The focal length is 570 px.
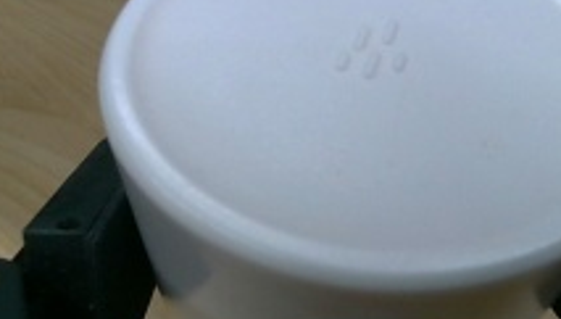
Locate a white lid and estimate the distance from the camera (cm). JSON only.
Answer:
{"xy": [375, 133], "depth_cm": 6.5}

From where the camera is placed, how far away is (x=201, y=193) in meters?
0.061

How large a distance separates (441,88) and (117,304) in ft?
0.168

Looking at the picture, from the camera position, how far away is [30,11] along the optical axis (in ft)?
1.317

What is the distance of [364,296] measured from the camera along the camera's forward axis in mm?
58

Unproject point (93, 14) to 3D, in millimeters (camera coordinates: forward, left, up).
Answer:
(402, 133, 103)

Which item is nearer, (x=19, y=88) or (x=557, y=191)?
(x=557, y=191)

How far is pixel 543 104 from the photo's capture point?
0.221 ft

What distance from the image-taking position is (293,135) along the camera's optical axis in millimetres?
65

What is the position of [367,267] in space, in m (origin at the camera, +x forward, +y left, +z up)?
(0.056, -0.008, -0.010)

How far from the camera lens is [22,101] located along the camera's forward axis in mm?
345

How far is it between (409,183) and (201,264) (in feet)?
0.081

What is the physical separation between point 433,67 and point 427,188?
0.059 ft

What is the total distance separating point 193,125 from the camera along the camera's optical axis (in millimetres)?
66

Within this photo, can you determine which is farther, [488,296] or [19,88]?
[19,88]

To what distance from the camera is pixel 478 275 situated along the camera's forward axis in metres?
0.057
